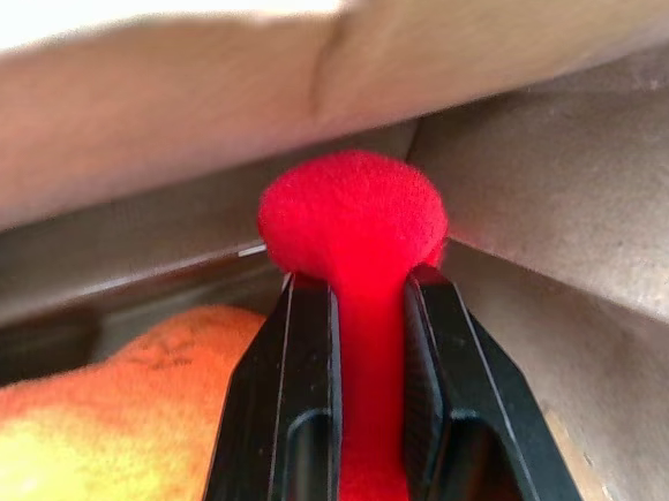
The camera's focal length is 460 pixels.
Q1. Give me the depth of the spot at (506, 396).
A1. Somewhere near 6.3 cm.

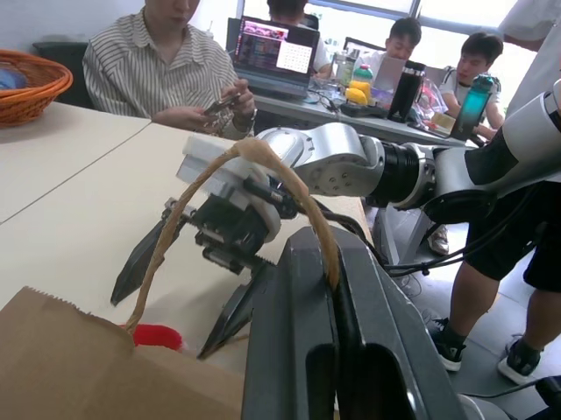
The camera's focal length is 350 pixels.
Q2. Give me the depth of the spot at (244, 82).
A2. Somewhere near 87.4 cm.

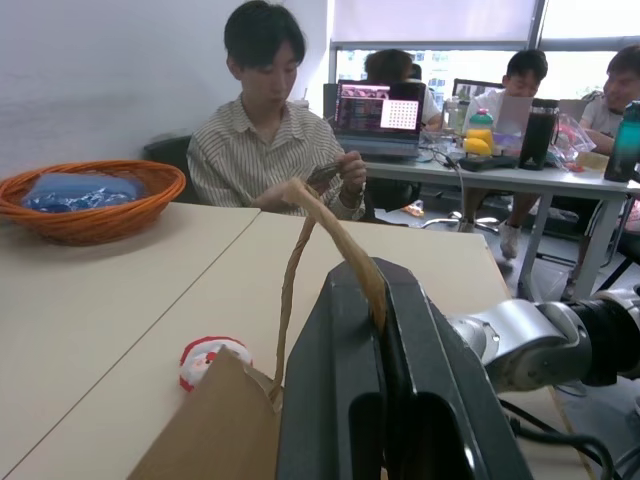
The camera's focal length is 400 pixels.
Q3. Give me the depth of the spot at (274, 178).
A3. Somewhere near 100.5 cm.

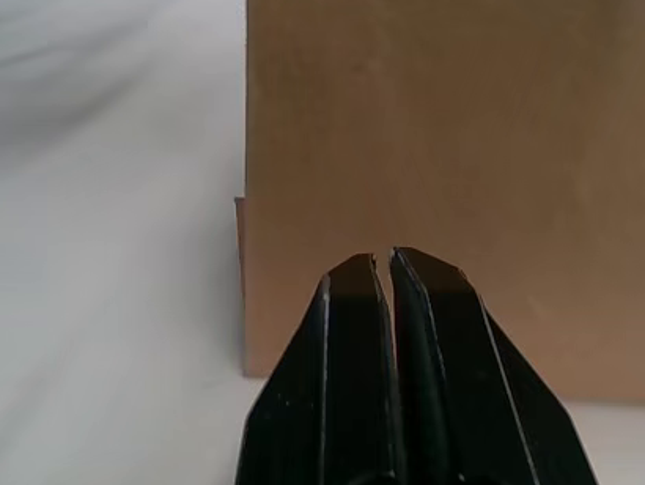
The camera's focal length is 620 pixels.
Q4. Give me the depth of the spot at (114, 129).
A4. Somewhere near 25.2 cm.

